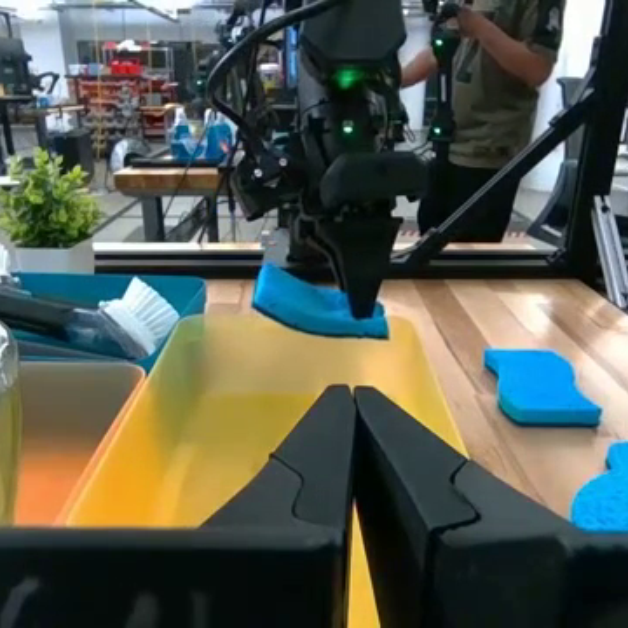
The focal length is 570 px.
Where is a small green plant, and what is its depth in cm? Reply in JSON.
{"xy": [49, 218], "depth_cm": 69.9}
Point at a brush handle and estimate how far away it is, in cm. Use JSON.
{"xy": [42, 316], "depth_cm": 50.0}
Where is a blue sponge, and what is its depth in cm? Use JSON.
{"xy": [306, 306], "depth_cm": 44.3}
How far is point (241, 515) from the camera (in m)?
0.060
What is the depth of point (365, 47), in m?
0.340
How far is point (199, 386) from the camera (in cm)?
48.6
